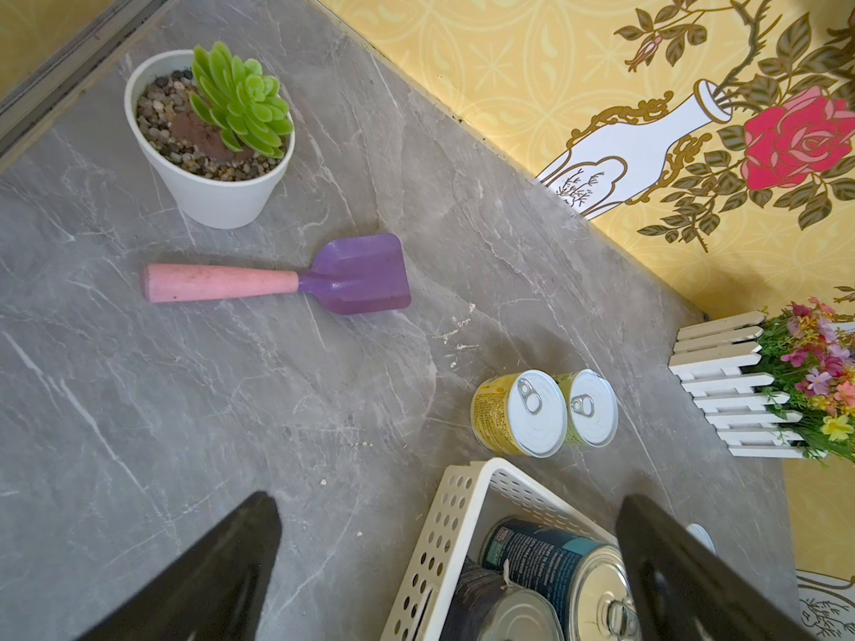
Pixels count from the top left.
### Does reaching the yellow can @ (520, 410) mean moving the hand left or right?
right

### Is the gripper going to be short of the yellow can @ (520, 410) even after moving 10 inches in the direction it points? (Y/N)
N

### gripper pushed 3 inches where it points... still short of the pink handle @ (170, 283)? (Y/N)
Y

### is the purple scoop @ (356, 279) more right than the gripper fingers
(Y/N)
N

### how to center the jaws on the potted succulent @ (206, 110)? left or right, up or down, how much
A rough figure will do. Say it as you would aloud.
left: five inches, then up: four inches

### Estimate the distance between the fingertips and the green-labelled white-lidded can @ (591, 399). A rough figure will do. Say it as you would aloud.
thirteen inches

